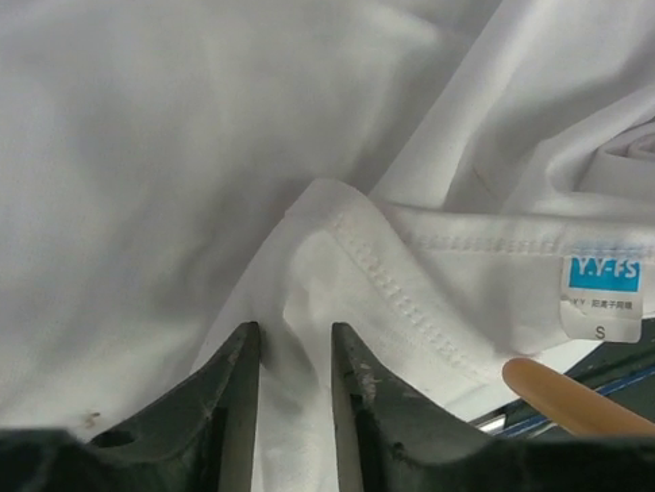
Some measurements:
Depth comparison of the spot at [301, 76] and the spot at [628, 371]: the farther is the spot at [628, 371].
The depth of the spot at [312, 119] is 170 mm.
The spot at [335, 73] is at a depth of 163 mm.
The spot at [628, 371] and the spot at [301, 76] sit about 262 mm from each other.
Seen from the camera, the spot at [389, 342] lies at a depth of 156 mm.
The depth of the spot at [15, 246] is 140 mm.
The range from the camera to the spot at [88, 418] is 155 mm.
